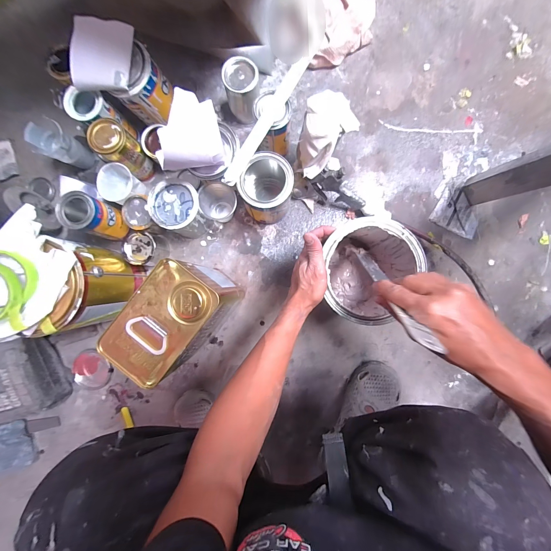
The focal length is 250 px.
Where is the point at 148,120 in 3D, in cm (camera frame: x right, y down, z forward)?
(-28.3, -34.5, 56.8)

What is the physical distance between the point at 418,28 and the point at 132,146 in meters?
0.73

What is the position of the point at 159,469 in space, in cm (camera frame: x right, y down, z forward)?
(-12.3, 20.6, 27.1)

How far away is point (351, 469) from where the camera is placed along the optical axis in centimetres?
29.5

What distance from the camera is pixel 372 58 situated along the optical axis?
61.2 centimetres

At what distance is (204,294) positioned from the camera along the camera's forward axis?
14.17 inches

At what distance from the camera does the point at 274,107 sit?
478 mm

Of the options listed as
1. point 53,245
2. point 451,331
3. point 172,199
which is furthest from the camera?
point 172,199

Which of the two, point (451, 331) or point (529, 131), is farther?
point (529, 131)

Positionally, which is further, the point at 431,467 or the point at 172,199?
the point at 172,199

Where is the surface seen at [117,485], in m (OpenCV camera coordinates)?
(-0.146, 0.194, 0.235)

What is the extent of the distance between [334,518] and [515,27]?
105.1 centimetres

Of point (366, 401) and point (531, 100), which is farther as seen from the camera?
point (531, 100)

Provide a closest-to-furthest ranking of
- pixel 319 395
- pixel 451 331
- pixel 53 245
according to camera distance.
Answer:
pixel 451 331, pixel 53 245, pixel 319 395

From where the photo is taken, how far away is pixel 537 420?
0.23 metres

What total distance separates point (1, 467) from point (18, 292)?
634mm

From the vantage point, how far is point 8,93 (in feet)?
2.05

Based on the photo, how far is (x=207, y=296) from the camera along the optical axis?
360mm

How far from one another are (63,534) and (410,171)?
78.0cm

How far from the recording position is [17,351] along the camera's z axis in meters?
0.55

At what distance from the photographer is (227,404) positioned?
0.30 meters

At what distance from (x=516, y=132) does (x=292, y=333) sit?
29.04 inches

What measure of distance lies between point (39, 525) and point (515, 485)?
15.31 inches
